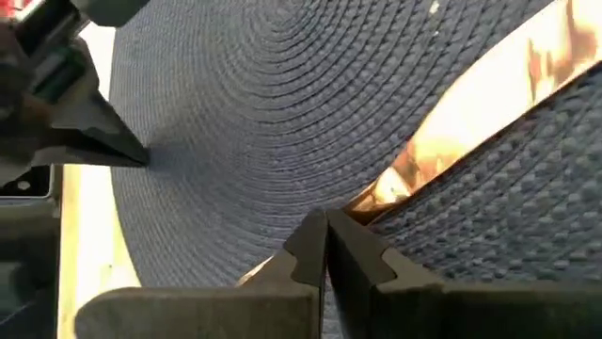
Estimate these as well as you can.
Query: What distance is point (171, 284) from the camera at? Report lengths in centimetres. Digits only.
Result: 17.4
Query: Tell me how far into the scene point (140, 178) sits, measured from the camera. Report lengths in centimetres. Digits only.
Result: 20.7
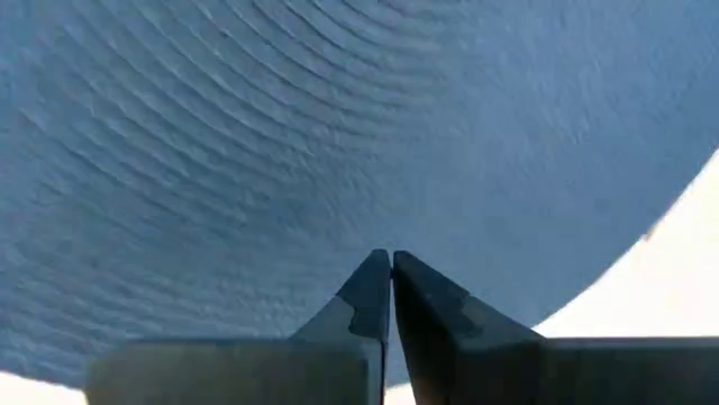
Query: What distance is point (474, 293) from the camera at? Report lengths in centimetres. Digits only.
Result: 15.4
Query: Tell me how far into the scene point (128, 64) sits, measured from the camera. Report lengths in centimetres. Digits only.
Result: 9.0
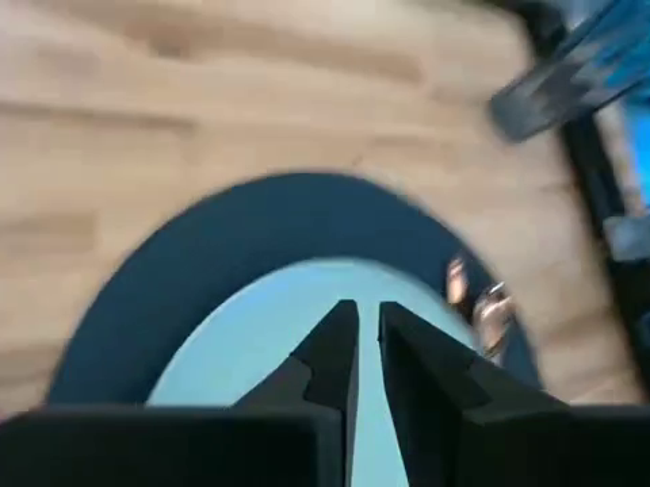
Query: What distance is point (482, 142) from the camera at? Report lengths in centimetres. Digits only.
Result: 45.4
Query: Tell me how far into the scene point (192, 61) sits, measured from the camera. Report lengths in centimetres. Digits only.
Result: 30.7
